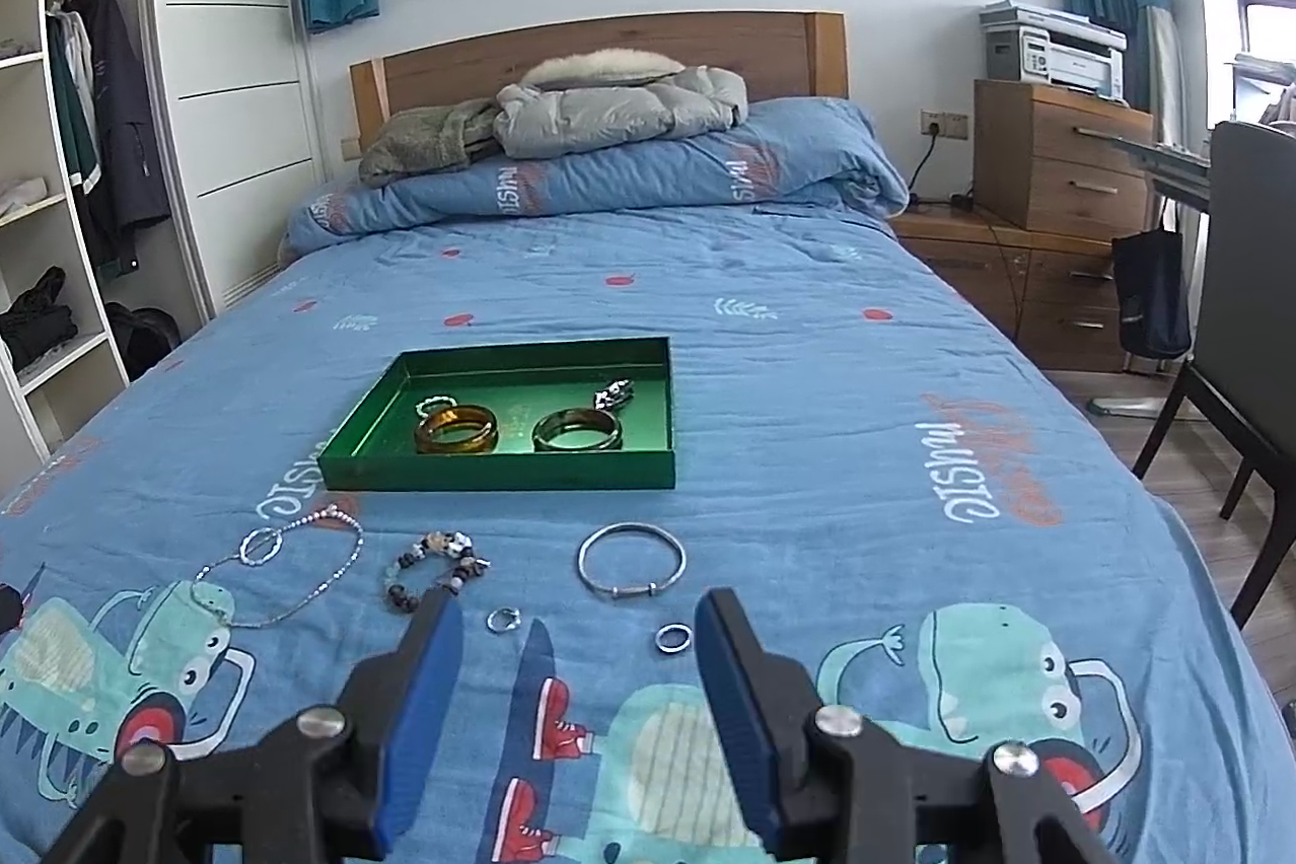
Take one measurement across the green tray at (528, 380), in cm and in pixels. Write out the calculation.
Real size ≈ 30.9 cm
Edge pixels: (342, 424), (671, 411)
Size in the image = sqrt((671 - 342)^2 + (424 - 411)^2) = 329 px
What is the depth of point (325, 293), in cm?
107.8
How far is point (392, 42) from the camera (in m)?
1.70
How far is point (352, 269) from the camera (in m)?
1.22
